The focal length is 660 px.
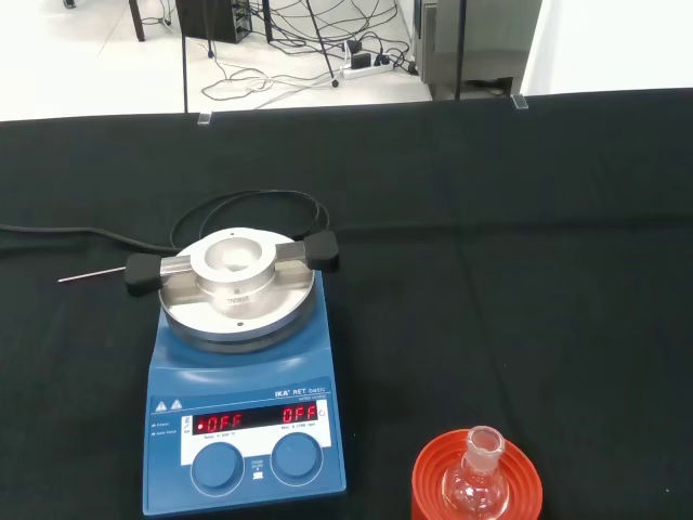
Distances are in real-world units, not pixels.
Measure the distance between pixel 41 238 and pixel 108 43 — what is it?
8.734 feet

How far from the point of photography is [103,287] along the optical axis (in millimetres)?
737

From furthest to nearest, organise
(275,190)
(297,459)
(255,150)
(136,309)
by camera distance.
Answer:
(255,150) → (275,190) → (136,309) → (297,459)

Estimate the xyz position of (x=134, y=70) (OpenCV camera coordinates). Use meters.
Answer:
(-0.943, -0.835, 2.927)

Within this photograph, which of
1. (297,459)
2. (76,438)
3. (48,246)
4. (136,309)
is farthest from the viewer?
(48,246)

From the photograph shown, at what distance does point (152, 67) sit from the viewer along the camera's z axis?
9.659ft

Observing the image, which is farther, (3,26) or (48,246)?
(3,26)

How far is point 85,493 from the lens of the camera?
0.546 meters

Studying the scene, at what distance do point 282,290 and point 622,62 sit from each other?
1.417 metres

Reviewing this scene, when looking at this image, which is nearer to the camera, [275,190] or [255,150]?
[275,190]

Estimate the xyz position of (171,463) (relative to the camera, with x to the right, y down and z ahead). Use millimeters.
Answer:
(-140, 159, 524)

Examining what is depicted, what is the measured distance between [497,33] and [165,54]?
5.096 feet

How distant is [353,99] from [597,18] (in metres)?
1.130

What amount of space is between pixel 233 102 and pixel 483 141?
1.926 metres

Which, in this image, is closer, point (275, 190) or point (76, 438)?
point (76, 438)

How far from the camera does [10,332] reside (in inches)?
27.06

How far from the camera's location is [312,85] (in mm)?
2818

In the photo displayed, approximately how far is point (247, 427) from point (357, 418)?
106 mm

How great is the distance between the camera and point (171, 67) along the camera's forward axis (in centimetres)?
294.2

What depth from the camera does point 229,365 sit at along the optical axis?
57.3cm

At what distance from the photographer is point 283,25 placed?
3313 mm

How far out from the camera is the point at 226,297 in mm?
575

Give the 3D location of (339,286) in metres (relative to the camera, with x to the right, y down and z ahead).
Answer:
(-0.011, 0.028, 0.731)
